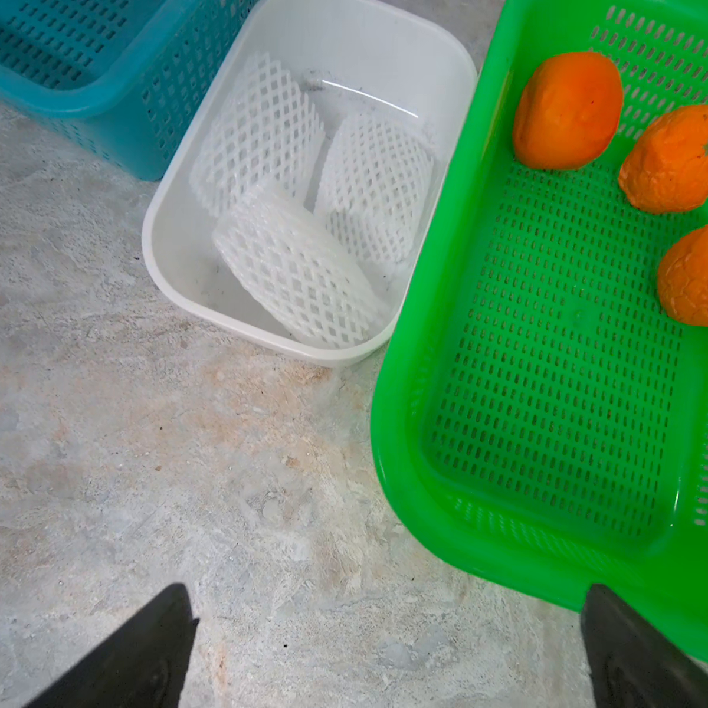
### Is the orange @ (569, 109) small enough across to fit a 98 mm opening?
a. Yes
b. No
a

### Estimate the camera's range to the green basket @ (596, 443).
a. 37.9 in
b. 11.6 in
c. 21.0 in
b

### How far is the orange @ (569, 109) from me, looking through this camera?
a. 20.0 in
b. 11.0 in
b

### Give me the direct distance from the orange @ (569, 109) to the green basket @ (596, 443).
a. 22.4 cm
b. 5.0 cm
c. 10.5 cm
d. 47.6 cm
a

